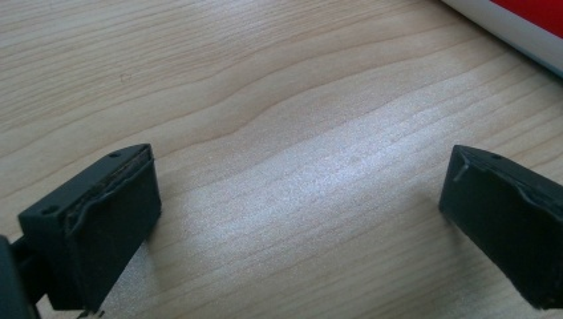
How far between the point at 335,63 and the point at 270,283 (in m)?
0.090

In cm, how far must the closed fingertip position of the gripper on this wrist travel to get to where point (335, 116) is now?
2.2

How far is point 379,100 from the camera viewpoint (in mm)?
116

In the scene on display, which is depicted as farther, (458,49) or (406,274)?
(458,49)

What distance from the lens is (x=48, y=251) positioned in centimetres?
5.4

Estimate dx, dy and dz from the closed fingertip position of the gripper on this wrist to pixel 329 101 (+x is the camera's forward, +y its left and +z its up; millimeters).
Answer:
(4, -9, 25)

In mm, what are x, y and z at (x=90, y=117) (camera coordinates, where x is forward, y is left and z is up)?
(110, 73, 16)

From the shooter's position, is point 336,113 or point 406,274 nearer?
point 406,274

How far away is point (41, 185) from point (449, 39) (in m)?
0.174

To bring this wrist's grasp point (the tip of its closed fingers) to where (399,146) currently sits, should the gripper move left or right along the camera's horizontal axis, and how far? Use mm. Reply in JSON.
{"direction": "right", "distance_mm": 34}

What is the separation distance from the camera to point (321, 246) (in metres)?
0.095

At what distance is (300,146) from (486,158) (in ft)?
0.189

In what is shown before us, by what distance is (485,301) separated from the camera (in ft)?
0.293

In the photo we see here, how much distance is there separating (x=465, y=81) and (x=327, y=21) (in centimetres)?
6.5

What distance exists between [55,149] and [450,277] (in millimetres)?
144

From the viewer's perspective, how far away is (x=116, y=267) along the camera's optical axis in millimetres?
67

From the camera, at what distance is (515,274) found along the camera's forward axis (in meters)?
0.062

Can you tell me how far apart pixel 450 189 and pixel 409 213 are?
0.074 ft

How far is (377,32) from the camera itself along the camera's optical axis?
0.425 ft

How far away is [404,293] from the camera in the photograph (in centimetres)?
9.0

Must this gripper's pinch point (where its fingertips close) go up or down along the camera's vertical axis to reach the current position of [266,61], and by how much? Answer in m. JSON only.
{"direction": "up", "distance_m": 0.043}

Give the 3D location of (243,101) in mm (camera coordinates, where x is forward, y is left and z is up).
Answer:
(114, 15, 23)

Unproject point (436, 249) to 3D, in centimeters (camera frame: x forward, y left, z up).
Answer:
(9.5, -5.1, -3.0)

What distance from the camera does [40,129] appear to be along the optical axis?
108mm
